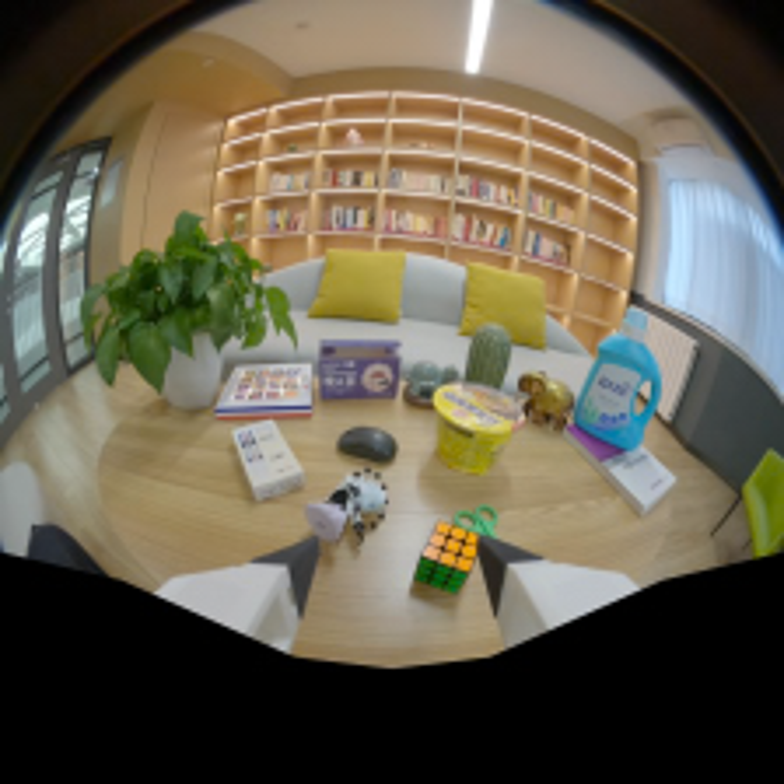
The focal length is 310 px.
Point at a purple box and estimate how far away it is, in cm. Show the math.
Pixel: (358, 369)
Opposite edges: (320, 369), (397, 369)
Size in pixels = 397 - 320 = 77 px
Real size: about 15.3 cm
Depth = focal length * real size / size in pixels = 310 * 15.3 / 77 = 61.6 cm
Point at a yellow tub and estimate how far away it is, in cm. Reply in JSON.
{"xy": [477, 428], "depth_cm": 39.6}
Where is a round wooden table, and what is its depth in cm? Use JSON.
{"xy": [176, 509], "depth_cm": 32.0}
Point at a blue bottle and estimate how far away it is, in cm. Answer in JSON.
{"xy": [617, 390], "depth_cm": 47.2}
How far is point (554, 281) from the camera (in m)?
2.312
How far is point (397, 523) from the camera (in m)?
0.365
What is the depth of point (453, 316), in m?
1.388
